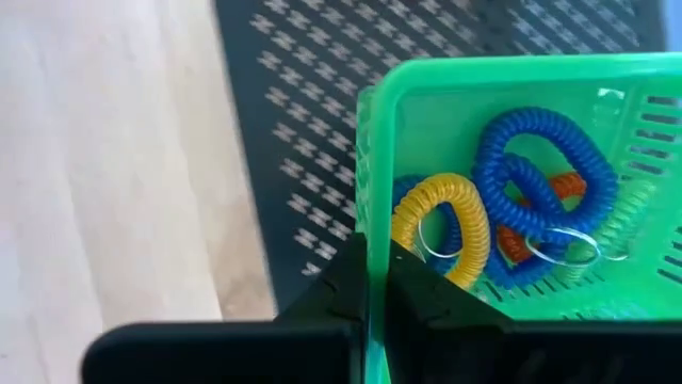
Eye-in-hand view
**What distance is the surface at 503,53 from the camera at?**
17.3 cm

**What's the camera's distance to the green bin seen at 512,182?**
15.9 cm

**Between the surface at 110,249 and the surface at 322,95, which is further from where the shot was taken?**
The surface at 110,249

